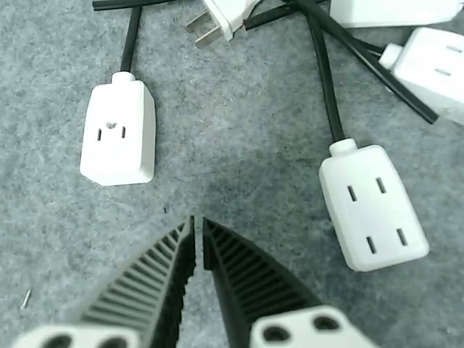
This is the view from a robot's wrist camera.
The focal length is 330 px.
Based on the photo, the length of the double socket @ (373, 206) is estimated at 56 millimeters.
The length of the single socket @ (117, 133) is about 58 millimeters.
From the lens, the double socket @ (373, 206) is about 133 millimeters away.
